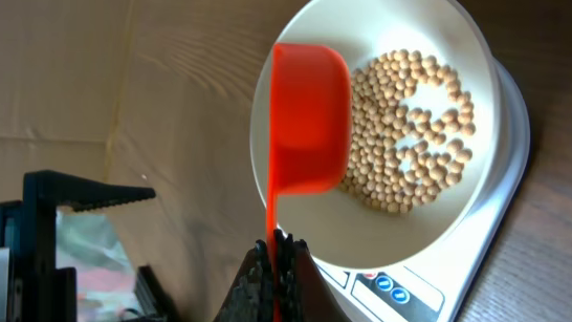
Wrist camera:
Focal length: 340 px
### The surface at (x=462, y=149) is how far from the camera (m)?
0.210 meters

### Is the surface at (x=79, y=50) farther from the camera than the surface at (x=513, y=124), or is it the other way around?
The surface at (x=79, y=50)

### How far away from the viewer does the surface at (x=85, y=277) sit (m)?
1.021 meters

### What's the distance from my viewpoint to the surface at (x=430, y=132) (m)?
0.221 meters

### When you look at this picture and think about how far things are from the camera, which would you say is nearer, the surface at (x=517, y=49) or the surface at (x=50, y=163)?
The surface at (x=517, y=49)

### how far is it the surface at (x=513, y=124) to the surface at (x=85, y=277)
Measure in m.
1.175 meters

